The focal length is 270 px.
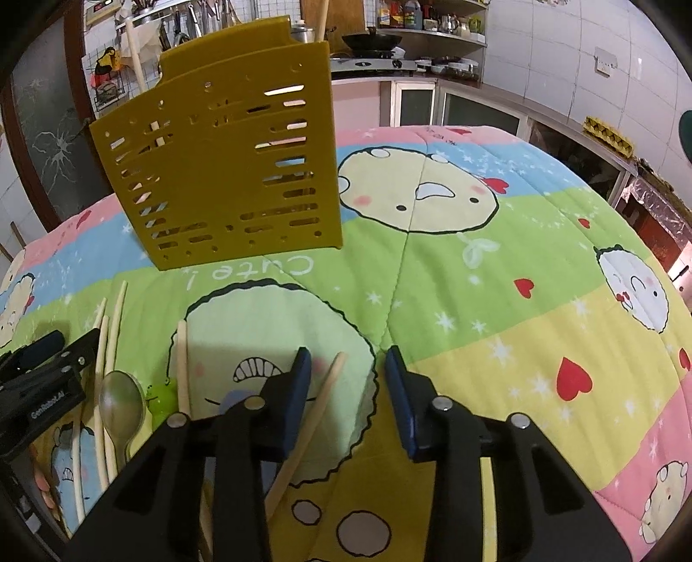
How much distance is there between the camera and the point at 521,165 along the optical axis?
0.242m

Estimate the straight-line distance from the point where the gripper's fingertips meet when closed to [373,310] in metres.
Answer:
0.029

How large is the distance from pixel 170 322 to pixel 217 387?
59mm

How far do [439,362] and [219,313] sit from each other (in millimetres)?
122

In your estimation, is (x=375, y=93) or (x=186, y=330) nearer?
(x=186, y=330)

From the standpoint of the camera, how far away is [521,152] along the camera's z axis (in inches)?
10.30

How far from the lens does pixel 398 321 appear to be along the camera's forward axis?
136 millimetres

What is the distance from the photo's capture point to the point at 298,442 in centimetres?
9.8

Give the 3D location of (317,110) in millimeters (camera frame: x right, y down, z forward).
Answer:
(-15, -88, 114)

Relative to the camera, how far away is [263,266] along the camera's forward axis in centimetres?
16.7

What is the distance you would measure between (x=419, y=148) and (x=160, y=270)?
28.3 centimetres

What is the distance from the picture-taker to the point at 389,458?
9.3 cm

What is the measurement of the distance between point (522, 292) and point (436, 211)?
3.51 inches

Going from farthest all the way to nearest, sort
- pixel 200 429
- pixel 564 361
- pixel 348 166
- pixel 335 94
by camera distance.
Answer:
pixel 335 94
pixel 348 166
pixel 564 361
pixel 200 429

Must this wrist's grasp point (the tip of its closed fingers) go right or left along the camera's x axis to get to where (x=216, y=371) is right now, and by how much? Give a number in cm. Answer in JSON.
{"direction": "left", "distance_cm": 6.7}

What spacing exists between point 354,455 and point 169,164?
17.8 cm

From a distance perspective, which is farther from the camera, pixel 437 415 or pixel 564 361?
pixel 564 361

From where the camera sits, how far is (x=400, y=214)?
19.1 cm

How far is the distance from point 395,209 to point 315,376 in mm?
136

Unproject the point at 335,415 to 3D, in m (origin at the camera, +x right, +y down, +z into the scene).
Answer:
(-0.005, 0.058, 0.107)

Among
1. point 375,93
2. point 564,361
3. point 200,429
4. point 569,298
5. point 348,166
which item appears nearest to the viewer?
point 200,429

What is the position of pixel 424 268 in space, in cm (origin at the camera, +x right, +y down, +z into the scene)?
(4.7, -0.9, 15.6)

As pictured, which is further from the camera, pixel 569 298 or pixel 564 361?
pixel 569 298

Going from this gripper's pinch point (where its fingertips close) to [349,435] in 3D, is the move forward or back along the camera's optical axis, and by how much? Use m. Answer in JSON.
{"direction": "back", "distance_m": 0.028}

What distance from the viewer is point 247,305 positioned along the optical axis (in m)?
0.145

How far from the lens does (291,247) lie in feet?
0.573

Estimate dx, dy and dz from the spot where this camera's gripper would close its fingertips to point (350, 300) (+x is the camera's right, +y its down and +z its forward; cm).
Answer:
(0.1, -2.7, 1.8)
